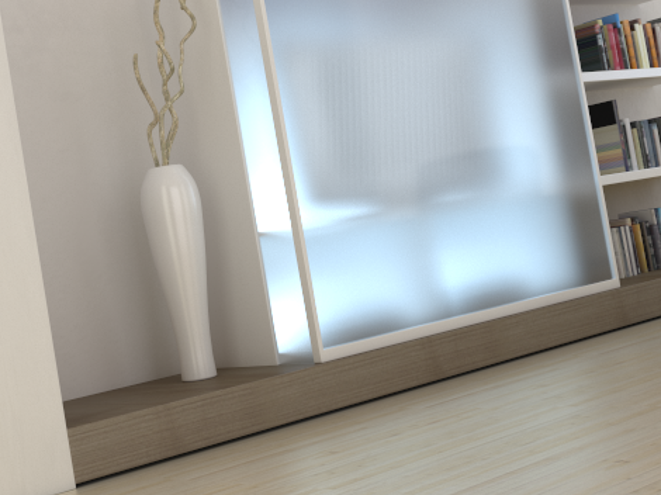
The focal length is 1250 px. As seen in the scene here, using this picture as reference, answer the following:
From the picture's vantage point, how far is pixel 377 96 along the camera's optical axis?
4.37m

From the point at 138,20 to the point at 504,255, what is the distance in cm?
162

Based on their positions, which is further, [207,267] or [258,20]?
[207,267]

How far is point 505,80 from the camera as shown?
4852mm

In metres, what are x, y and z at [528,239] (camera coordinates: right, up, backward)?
(0.75, 0.03, -4.84)

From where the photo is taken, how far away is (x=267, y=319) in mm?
4234

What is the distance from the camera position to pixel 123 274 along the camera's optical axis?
4.39 m

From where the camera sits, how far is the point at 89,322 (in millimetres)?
4275

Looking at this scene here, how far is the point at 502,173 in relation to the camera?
478 centimetres

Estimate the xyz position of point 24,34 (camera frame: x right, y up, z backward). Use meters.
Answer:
(-1.06, 0.73, -4.22)

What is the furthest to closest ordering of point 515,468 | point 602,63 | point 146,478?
point 602,63
point 146,478
point 515,468

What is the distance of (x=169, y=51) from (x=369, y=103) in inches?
29.5

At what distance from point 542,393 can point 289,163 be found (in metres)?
1.07

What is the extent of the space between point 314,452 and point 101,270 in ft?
4.29

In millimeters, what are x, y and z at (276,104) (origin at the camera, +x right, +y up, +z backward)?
(-178, 467, -4063)

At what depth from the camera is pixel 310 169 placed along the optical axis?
13.5 ft

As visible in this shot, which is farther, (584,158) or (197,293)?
(584,158)

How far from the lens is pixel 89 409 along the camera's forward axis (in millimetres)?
3777

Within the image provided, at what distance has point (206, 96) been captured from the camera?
4.33 m

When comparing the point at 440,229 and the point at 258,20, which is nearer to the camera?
the point at 258,20

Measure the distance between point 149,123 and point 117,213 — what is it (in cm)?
37

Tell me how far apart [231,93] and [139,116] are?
46 cm

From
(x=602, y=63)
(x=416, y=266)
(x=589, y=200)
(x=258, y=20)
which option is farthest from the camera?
(x=602, y=63)
